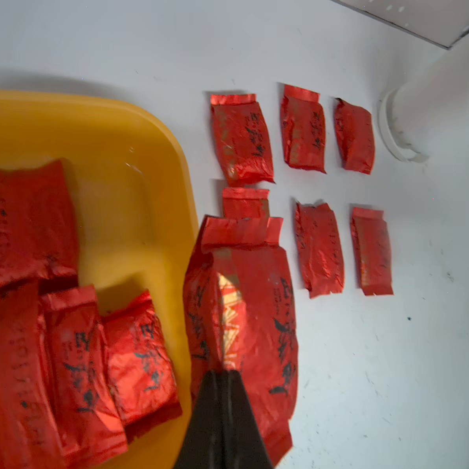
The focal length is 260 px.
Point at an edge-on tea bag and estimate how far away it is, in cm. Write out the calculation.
Position in the image: (240, 131)
Opposite edges: (236, 95), (247, 184)
Span in the image = sqrt((247 - 236)^2 + (184 - 95)^2) = 90 px
True span: about 9.4 cm
Distance from the camera = focal length * true span / span in the image = 260 * 9.4 / 90 = 27.2 cm
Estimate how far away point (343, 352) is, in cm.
31.1
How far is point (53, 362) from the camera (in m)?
0.166
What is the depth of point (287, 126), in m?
0.319
